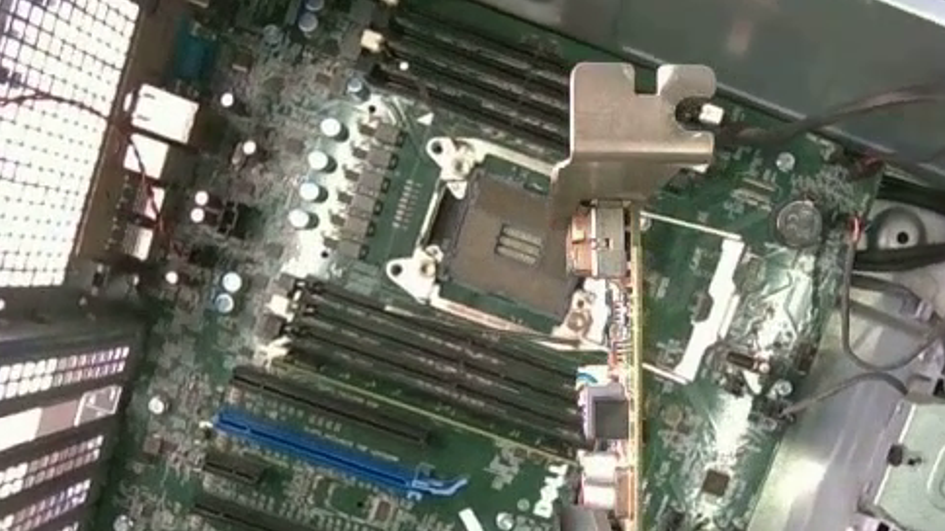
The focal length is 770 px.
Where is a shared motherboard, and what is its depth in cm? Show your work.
Position in the image: (368, 412)
Opposite edges: (150, 258), (760, 486)
Apparent size = sqrt((760 - 150)**2 + (486 - 258)**2) = 651 px
True size ~ 29.2 cm
Depth = focal length * true size / apparent size = 770 * 29.2 / 651 = 34.5 cm
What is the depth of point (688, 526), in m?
0.358
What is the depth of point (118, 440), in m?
0.345
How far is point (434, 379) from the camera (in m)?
0.343
